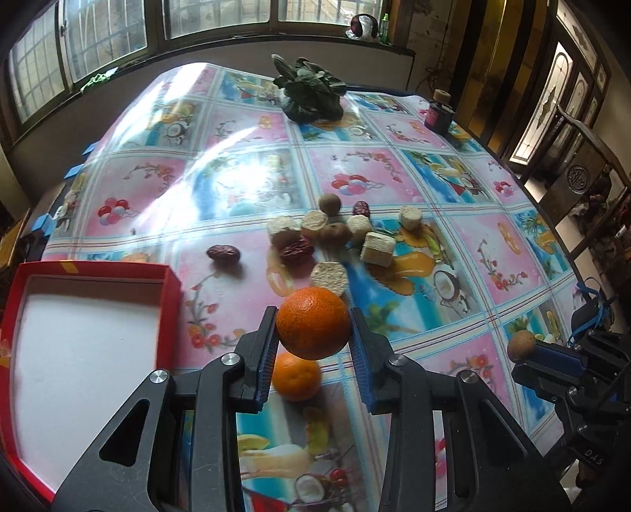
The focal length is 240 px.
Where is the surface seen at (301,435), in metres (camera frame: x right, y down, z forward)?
(-0.008, 0.121, 0.132)

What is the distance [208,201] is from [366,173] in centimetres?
19.4

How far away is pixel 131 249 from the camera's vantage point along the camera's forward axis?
0.679 ft

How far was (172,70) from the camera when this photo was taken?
34.6cm

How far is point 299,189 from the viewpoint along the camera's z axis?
26.4cm

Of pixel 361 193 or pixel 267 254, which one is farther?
pixel 361 193

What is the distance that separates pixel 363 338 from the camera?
9.4cm

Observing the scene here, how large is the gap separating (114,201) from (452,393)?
35.8 centimetres

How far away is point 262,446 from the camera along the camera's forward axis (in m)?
0.126

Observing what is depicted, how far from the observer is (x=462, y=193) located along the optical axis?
0.971 ft

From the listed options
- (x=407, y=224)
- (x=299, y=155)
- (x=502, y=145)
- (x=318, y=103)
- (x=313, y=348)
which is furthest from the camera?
(x=502, y=145)

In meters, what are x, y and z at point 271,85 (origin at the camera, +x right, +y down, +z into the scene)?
(-0.090, -0.376, 0.430)

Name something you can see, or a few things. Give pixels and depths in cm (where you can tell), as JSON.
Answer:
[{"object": "glossy fruit-print cloth", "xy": [394, 169], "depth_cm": 30.4}, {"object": "wooden chair", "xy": [580, 173]}, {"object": "dark leafy vegetable", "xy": [312, 93], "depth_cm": 35.1}, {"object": "small dark bottle", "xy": [439, 114], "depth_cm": 38.0}]

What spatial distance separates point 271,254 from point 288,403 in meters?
0.126

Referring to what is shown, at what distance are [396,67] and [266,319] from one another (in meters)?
1.513

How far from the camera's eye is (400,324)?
185mm

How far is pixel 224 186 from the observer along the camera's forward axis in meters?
0.262

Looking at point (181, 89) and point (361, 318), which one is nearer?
point (361, 318)
